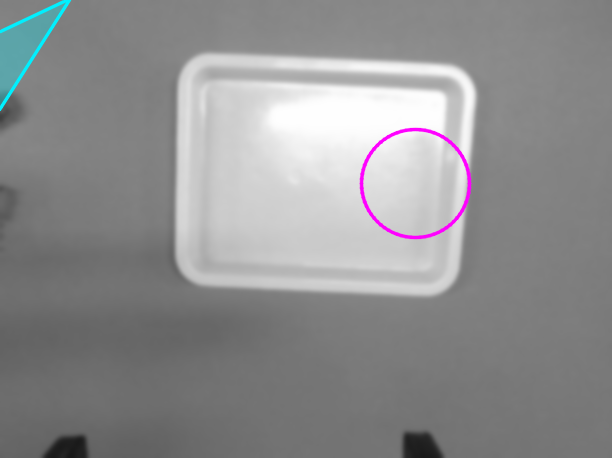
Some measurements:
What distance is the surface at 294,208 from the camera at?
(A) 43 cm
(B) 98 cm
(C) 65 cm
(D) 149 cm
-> C
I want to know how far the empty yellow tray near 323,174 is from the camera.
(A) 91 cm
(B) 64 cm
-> B
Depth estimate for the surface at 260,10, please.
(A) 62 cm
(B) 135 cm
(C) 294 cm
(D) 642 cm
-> A
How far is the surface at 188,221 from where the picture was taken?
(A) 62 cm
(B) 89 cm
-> A
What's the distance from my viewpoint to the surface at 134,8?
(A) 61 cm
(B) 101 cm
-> A
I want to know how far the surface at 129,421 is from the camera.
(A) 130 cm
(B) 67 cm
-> B
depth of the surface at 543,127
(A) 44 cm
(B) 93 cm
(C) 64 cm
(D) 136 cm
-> C
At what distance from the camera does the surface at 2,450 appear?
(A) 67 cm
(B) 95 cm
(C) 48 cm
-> A
